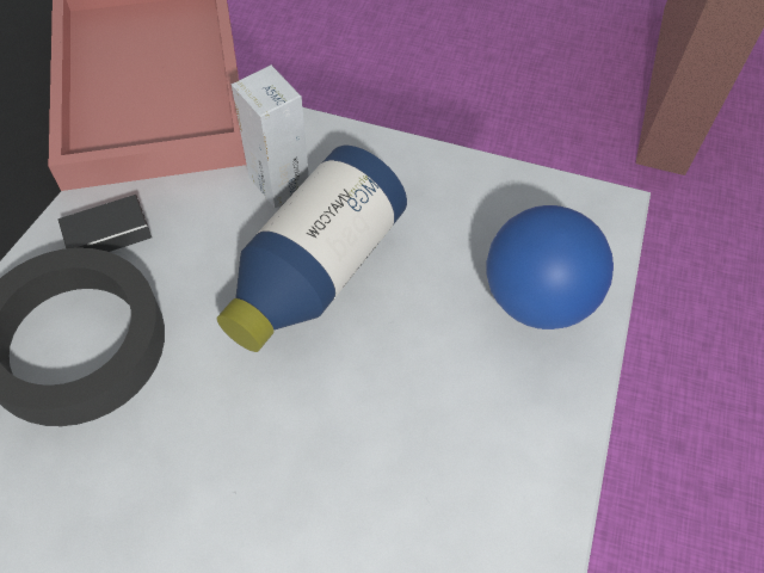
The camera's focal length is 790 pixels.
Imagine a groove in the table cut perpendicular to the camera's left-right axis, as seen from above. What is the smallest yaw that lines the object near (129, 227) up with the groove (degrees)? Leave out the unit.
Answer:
64
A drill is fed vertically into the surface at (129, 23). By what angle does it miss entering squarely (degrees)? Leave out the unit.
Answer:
0
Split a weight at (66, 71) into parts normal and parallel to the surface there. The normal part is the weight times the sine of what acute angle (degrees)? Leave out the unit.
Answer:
7
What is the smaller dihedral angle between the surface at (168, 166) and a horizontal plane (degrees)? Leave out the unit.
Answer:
90
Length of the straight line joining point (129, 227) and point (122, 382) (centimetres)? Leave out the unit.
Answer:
11.1
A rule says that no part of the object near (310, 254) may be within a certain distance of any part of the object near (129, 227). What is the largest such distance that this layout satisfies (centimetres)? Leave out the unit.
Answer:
7.4
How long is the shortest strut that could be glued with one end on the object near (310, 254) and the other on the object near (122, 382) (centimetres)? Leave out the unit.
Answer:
3.6
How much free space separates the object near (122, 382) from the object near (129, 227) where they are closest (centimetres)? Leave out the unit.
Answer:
0.5
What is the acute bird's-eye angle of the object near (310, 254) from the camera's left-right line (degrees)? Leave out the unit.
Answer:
57
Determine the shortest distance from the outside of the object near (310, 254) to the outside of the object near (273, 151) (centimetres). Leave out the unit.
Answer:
1.2
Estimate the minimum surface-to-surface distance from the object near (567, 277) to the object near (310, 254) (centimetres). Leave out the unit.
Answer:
6.0
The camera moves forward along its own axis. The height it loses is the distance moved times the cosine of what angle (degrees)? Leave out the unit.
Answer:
32
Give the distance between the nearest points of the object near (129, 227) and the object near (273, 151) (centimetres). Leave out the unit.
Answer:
7.3
